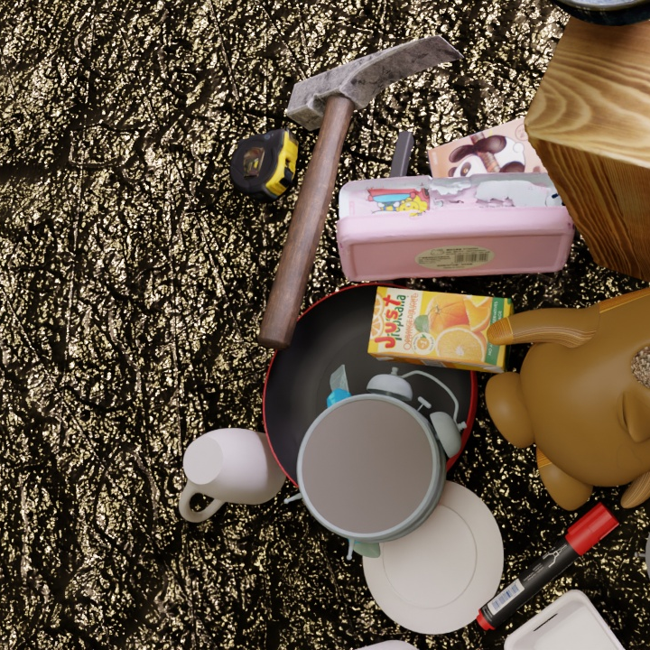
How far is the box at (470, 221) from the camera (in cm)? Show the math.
Opposite edges: (337, 231), (571, 219)
Physical size across the line of sight ≈ 20.6 cm
Apparent size = √((571 - 337)² + (231 - 219)²) = 234 px
Focal length ≈ 830 px
Depth = focal length · physical size / apparent size = 830 · 20.6 / 234 = 73.1 cm
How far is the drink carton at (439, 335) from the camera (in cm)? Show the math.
Opposite edges: (370, 330), (506, 347)
Physical size across the line of sight ≈ 11.8 cm
Apparent size = √((506 - 370)² + (347 - 330)²) = 137 px
Depth = focal length · physical size / apparent size = 830 · 11.8 / 137 = 71.5 cm
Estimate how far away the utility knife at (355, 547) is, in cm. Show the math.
Opposite edges: (340, 365), (363, 556)
Physical size across the line of sight ≈ 16.9 cm
Apparent size = √((363 - 340)² + (556 - 365)²) = 192 px
Depth = focal length · physical size / apparent size = 830 · 16.9 / 192 = 73.1 cm
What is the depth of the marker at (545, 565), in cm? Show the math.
Opposite edges: (478, 623), (610, 511)
Physical size across the line of sight ≈ 14.6 cm
Apparent size = √((610 - 478)² + (623 - 511)²) = 173 px
Depth = focal length · physical size / apparent size = 830 · 14.6 / 173 = 70.0 cm
